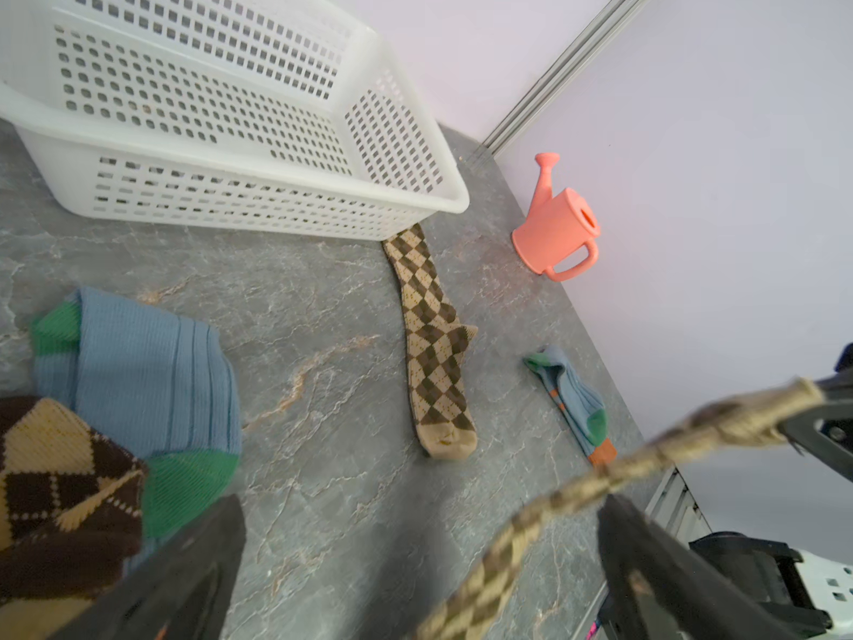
<question>Which half of the photo, right or left, would you crop off to get rid of the dark brown-yellow argyle sock located at (8, 491)?</question>
<answer>left</answer>
<question>Which edge of the image, right or left, is the gripper closer to than the blue-grey sock located at (141, 368) is?</question>
<answer>right</answer>
<question>Which sideways error, right or left from the camera's view, does the blue-grey sock located at (141, 368) have when the gripper is the reference?</question>
<answer>left</answer>
